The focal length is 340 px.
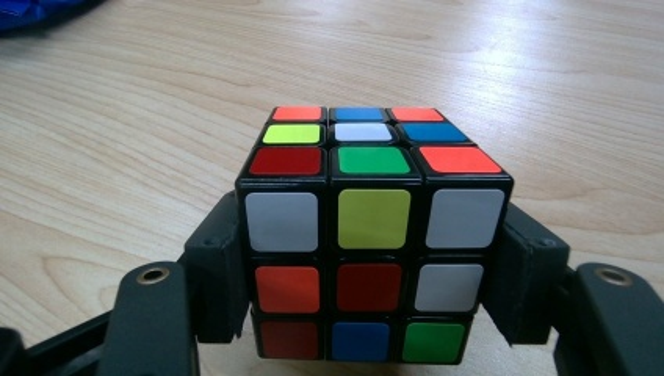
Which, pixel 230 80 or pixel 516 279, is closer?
pixel 516 279

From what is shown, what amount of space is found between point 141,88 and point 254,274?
175mm

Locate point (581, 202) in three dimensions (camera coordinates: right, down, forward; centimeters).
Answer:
(11.3, 0.7, 15.2)

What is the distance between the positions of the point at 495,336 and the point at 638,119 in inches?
6.09

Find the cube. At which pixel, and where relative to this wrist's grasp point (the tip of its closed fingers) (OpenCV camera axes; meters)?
(373, 218), offset (0.000, 0.000, -0.042)

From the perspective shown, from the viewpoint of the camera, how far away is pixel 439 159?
74mm

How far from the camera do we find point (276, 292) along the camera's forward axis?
0.077 meters

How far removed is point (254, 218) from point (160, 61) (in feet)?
0.638

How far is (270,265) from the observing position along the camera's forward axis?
0.245 ft

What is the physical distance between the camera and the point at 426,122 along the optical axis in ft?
0.310

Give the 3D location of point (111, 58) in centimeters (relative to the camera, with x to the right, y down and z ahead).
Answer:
(-14.2, -8.4, 21.9)

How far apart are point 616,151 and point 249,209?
0.625 ft

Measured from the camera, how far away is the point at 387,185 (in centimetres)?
6.7

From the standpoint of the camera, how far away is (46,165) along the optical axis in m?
0.166

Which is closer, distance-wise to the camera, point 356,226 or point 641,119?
point 356,226

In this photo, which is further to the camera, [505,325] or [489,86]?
[489,86]

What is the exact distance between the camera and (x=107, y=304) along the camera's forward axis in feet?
0.413

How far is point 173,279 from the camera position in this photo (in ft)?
0.205
